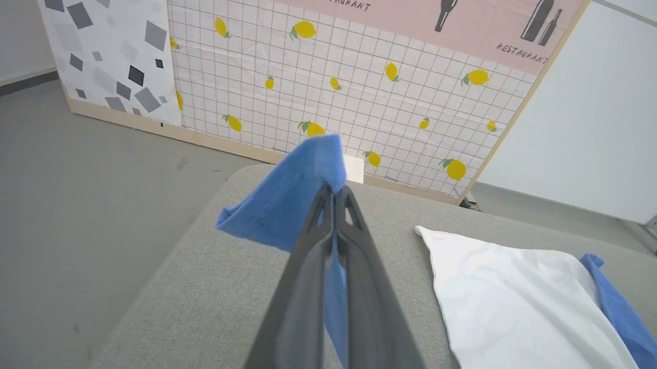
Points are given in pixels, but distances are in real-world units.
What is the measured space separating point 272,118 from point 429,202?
691 mm

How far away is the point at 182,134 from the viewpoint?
109.9 centimetres

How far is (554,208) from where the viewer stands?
1.26 meters

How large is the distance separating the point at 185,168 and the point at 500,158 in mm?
1368

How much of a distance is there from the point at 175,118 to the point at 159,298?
3.151 feet

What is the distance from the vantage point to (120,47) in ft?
2.98

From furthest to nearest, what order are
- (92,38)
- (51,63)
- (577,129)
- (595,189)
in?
1. (51,63)
2. (595,189)
3. (577,129)
4. (92,38)

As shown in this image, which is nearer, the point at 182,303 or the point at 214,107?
the point at 182,303

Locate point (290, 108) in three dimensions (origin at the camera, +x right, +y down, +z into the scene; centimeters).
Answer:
(-14.3, -25.6, 96.5)

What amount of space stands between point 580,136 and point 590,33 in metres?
0.42

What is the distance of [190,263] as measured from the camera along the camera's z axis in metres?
0.34

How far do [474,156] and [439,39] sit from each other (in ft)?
1.52

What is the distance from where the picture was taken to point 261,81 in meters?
0.92

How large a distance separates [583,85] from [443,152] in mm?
589

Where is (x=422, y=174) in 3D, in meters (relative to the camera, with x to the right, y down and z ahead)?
(0.397, -0.003, 1.055)

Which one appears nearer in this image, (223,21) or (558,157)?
(223,21)

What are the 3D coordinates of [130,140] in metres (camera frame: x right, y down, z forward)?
(-0.858, -0.152, 1.075)

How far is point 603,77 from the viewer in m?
0.89

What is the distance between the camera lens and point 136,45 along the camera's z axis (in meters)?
0.90

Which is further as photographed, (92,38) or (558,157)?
(558,157)

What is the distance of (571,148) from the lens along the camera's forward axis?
3.500 feet

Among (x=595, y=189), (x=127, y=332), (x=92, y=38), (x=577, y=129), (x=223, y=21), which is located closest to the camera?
(x=127, y=332)

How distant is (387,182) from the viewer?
3.599 ft
